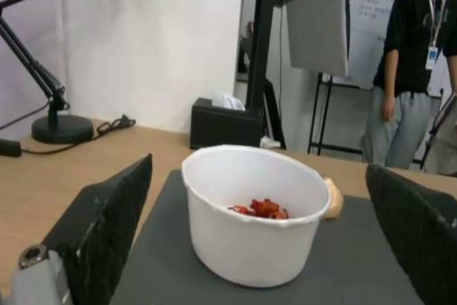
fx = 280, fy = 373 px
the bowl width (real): 186 millimetres.
